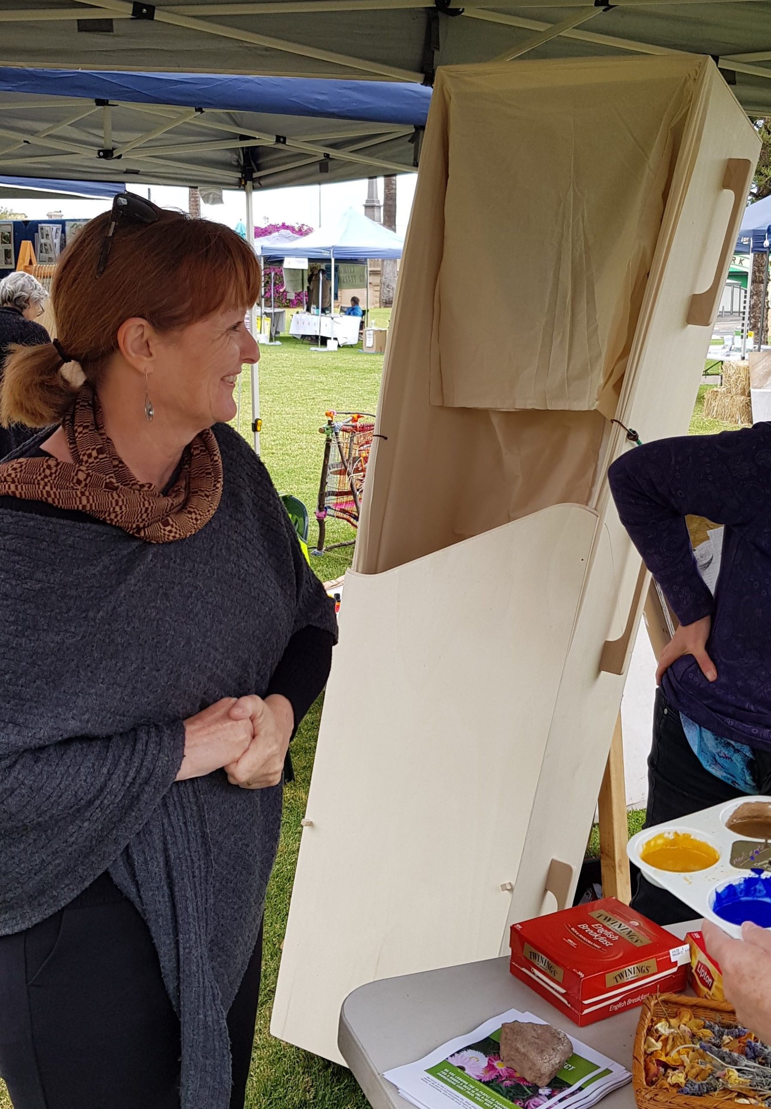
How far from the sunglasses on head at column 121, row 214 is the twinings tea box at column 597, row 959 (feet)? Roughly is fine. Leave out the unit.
4
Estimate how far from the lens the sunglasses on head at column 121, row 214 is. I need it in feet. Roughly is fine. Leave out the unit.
6
